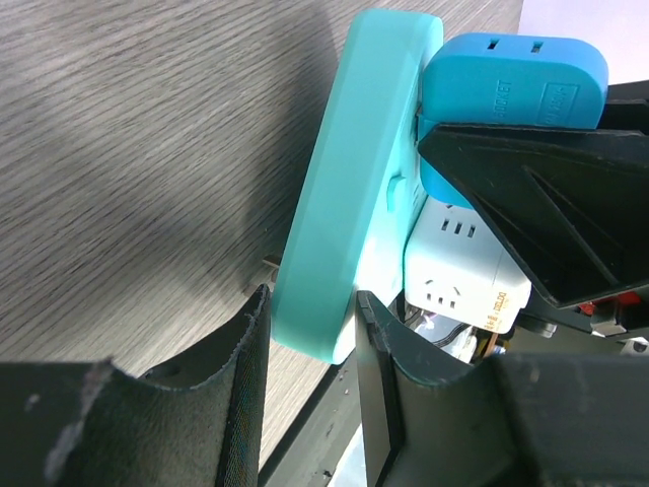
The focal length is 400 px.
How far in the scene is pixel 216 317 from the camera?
162 millimetres

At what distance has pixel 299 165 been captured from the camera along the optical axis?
0.180 m

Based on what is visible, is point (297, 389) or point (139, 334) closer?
point (139, 334)

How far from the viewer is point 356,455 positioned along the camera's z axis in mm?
375

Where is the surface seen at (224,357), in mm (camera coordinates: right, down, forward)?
(-21, 23, 81)

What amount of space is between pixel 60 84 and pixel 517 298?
18.4cm

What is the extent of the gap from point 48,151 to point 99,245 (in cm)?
2.8

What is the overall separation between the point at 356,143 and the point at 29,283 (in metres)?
0.104

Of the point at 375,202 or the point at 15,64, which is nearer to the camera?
the point at 15,64

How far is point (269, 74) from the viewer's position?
0.482ft

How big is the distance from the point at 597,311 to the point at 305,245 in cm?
10.9

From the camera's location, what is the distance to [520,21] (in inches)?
19.77

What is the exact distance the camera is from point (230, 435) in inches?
2.80

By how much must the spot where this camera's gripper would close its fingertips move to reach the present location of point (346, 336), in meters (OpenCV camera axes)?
(0.011, 0.016, 0.000)

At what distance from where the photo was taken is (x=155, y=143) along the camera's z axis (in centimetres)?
11.6

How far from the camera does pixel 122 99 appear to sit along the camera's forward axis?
0.104m

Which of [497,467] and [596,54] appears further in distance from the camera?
[596,54]

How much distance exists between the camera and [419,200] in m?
0.193

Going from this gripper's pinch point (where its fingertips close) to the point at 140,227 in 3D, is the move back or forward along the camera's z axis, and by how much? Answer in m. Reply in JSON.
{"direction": "back", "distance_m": 0.029}

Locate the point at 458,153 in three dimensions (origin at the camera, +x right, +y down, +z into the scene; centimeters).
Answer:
(4.7, -3.2, 14.0)

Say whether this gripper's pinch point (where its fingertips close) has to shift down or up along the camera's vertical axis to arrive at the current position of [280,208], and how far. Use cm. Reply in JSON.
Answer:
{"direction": "up", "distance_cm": 3.5}

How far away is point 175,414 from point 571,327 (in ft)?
1.239

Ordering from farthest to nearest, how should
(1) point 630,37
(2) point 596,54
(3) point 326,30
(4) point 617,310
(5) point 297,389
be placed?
(1) point 630,37, (5) point 297,389, (3) point 326,30, (4) point 617,310, (2) point 596,54

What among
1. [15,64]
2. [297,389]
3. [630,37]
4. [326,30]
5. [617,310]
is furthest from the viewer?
[630,37]

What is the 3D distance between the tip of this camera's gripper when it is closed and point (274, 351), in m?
0.075

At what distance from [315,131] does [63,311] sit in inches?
4.84

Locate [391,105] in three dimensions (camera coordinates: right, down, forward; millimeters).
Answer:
(23, -48, 136)
